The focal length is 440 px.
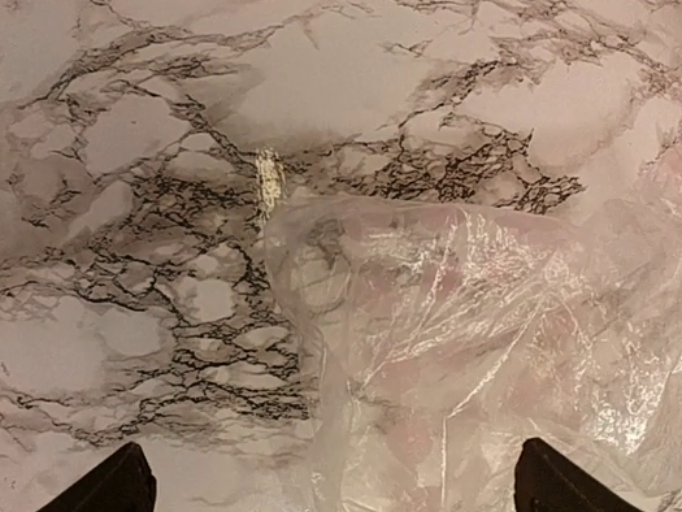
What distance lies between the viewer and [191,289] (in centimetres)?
20.7

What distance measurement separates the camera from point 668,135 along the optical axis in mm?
315

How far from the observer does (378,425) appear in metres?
0.225

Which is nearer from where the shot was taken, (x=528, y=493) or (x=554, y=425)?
(x=528, y=493)

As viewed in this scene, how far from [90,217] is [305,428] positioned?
15.5 centimetres

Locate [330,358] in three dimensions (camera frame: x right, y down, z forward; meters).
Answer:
(-0.005, 0.052, 0.222)

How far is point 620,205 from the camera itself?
28.5cm

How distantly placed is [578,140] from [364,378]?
0.737 ft

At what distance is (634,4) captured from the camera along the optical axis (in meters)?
0.329

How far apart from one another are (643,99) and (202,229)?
375mm

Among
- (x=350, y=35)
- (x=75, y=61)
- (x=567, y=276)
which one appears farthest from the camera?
(x=567, y=276)

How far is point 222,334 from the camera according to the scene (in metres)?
0.209

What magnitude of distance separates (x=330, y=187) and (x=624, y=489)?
0.327 m

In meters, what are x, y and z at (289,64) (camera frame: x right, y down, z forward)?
(-0.029, -0.108, 0.230)

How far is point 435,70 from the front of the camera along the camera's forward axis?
0.831ft

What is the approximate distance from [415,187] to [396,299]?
63mm

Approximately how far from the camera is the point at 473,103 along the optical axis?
25.8 centimetres

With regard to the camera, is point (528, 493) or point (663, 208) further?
point (663, 208)

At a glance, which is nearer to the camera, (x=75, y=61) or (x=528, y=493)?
(x=528, y=493)

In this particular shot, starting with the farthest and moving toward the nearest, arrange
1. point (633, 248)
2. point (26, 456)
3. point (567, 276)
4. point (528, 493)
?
point (633, 248)
point (567, 276)
point (26, 456)
point (528, 493)

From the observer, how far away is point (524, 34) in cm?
27.8

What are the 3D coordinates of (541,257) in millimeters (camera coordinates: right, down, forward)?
(127, 2, 260)

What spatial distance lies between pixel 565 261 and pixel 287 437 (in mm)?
204
